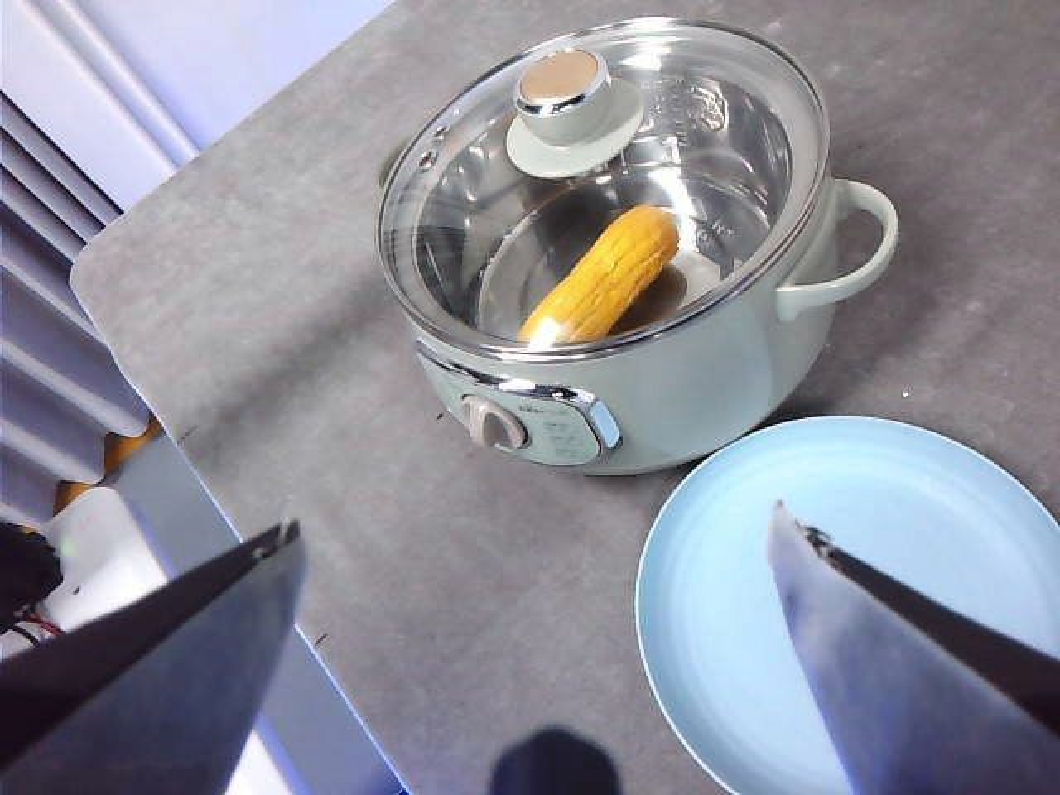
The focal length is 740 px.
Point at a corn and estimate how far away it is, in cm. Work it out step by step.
Pixel: (635, 247)
Endpoints: (578, 262), (628, 307)
Span in pixels = sqrt((628 - 578)^2 + (307 - 262)^2) = 67 px
Physical span: about 3.9 cm
Distance = focal length * physical span / span in pixels = 740 * 3.9 / 67 = 43.1 cm
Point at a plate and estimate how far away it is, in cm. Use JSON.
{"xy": [911, 501], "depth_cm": 38.2}
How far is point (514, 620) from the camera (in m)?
0.417
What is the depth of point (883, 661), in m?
0.099
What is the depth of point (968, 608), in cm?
34.9
